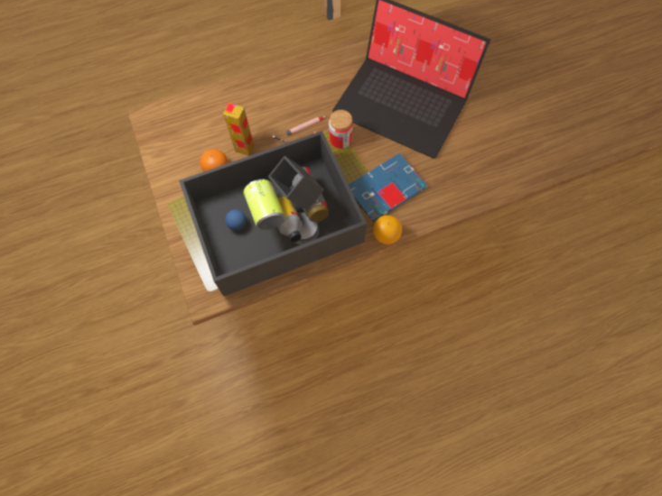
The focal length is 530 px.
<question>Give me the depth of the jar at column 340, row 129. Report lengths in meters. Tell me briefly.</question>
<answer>The jar at column 340, row 129 sits about 1.46 m away.</answer>
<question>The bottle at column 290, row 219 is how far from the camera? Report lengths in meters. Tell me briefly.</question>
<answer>Estimated at 1.35 m.</answer>
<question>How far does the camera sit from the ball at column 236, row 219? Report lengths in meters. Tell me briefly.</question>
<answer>That's 1.41 m.</answer>
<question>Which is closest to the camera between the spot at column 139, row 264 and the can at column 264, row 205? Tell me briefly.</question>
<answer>The can at column 264, row 205 is closer.</answer>
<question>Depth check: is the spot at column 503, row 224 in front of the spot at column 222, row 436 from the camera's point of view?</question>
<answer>no</answer>
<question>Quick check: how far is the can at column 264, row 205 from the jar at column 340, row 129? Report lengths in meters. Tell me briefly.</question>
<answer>About 0.33 m, straight-line.</answer>
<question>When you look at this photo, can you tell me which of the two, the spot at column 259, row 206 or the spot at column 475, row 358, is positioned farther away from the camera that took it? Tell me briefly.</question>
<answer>That's the spot at column 475, row 358.</answer>
